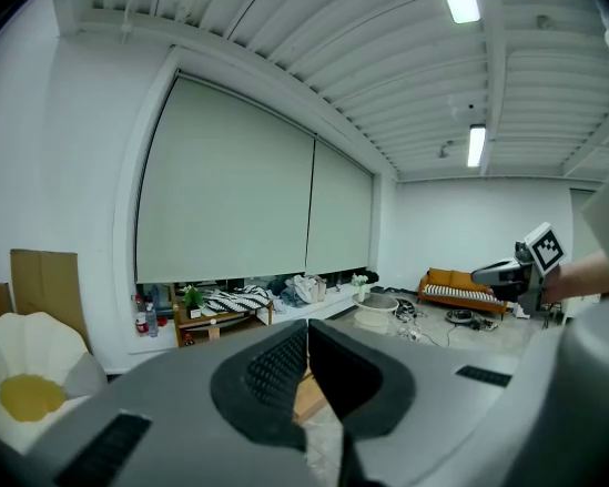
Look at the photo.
Guess how far the spot at pixel [217, 189] is from the lens.
about 1.33m
Guess how far the spot at pixel [414, 255] is from the lens.
about 3.50m
Guess how far the spot at pixel [415, 206] is from the lens.
about 3.50m
